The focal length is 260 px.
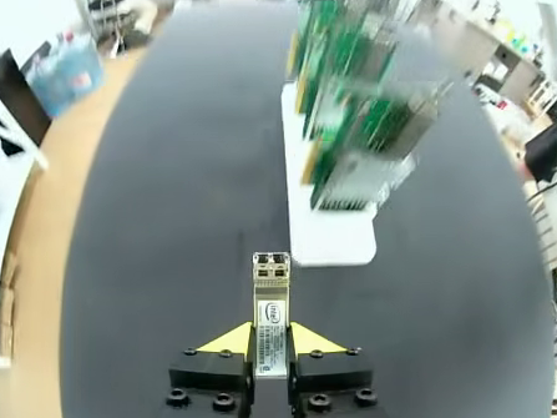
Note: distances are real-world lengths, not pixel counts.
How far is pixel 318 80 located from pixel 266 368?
0.195m

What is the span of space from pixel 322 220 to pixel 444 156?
0.750ft

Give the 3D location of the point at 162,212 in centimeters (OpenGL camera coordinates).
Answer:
(-11.4, -0.3, -24.1)

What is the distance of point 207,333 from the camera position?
0.644ft

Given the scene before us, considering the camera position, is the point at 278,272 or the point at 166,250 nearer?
the point at 278,272

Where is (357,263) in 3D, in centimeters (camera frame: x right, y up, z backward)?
(7.5, -5.1, -23.7)

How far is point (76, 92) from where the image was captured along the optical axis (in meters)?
1.310

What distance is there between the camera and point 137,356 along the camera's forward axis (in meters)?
0.178

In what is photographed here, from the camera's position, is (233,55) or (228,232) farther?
(233,55)

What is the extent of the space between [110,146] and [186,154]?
0.108 m

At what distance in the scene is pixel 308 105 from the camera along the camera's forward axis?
0.212 m

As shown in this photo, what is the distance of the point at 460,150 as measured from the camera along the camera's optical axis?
1.093 feet

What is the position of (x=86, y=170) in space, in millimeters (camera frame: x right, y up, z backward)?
(-990, 220, -1086)

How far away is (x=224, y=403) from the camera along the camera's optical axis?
5.8cm

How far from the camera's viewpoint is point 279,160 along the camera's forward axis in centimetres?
28.1

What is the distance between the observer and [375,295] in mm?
225

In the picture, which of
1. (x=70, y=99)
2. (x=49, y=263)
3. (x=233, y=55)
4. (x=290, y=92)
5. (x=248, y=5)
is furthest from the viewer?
(x=70, y=99)

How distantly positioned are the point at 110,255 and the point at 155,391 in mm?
135

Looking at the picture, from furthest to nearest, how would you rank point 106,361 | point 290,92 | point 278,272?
point 290,92
point 106,361
point 278,272

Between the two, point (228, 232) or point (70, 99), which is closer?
point (228, 232)

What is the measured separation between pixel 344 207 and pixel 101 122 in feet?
5.240

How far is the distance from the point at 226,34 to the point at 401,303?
1.656ft

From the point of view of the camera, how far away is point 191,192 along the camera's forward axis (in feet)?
0.833
